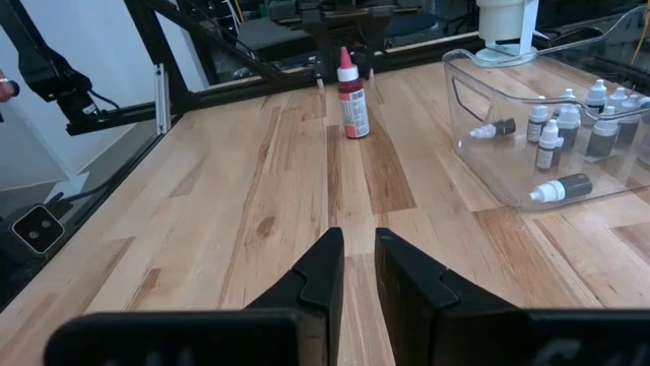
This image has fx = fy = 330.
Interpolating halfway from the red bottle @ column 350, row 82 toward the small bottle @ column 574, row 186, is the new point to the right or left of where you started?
Right.

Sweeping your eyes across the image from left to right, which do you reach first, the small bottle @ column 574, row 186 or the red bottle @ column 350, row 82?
The red bottle.

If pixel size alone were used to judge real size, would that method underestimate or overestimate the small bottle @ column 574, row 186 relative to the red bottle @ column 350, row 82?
Overestimate.

